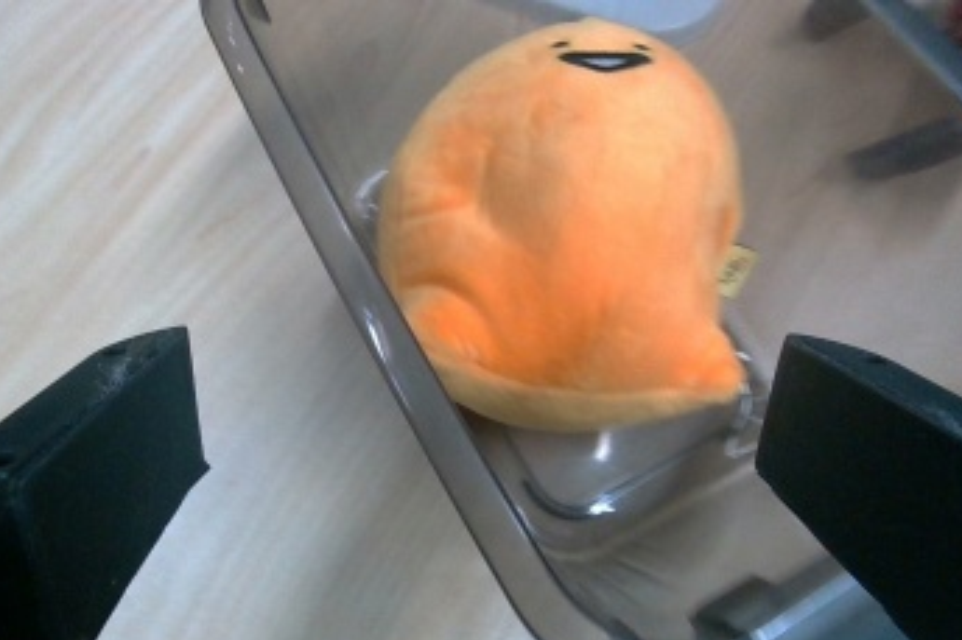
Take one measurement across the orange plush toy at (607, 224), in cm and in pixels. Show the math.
Actual span ≈ 11.4 cm
Opposite edges: (378, 228), (736, 222)
Span in pixels = √((736 - 378)² + (228 - 222)²) = 358 px
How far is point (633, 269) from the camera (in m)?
0.170
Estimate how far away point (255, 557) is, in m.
0.248
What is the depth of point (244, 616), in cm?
24.1
